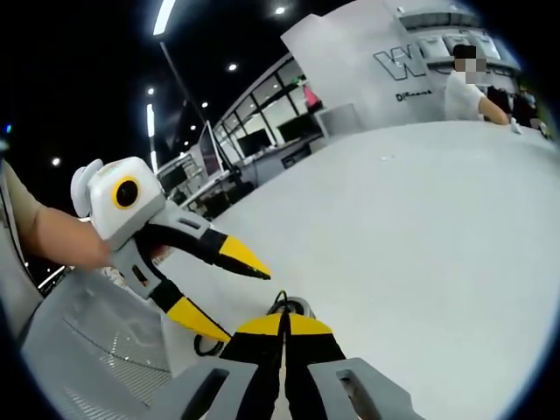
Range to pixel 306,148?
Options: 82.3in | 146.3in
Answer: 82.3in
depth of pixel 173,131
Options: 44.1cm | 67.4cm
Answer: 67.4cm
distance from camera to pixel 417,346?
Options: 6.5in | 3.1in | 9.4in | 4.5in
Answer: 3.1in
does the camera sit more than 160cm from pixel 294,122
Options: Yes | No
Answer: Yes
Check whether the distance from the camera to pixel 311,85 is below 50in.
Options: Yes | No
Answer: No
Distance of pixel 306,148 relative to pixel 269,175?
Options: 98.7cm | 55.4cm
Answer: 55.4cm
